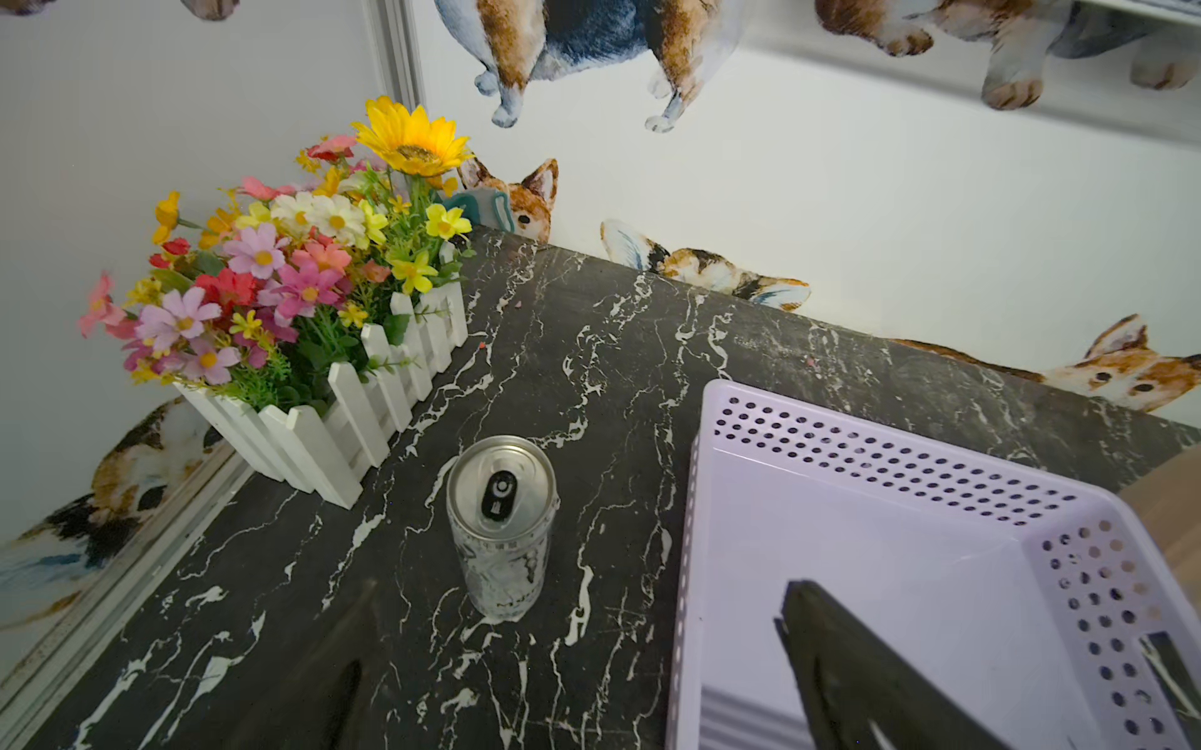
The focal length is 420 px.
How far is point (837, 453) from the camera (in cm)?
37.1
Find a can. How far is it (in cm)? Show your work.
Pixel: (502, 498)
Endpoints: (453, 537), (553, 520)
Size in pixels = sqrt((553 - 453)^2 + (537 - 520)^2) = 101 px
Actual size: about 4.8 cm
Distance from the camera = focal length * actual size / size in pixels = 420 * 4.8 / 101 = 20.0 cm
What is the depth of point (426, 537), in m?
0.332
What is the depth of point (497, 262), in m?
0.560
